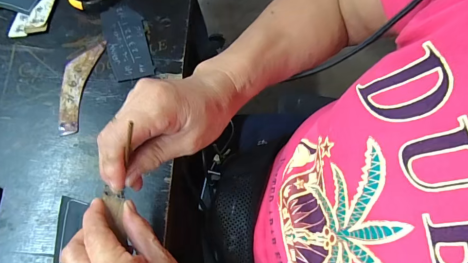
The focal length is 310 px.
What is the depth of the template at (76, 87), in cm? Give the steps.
Endpoints: (98, 42), (67, 135)
Physical size ~ 11.7 cm
Apparent size = sqrt((98 - 67)**2 + (135 - 42)**2) = 98 px
Depth = focal length * physical size / apparent size = 310 * 11.7 / 98 = 37.0 cm
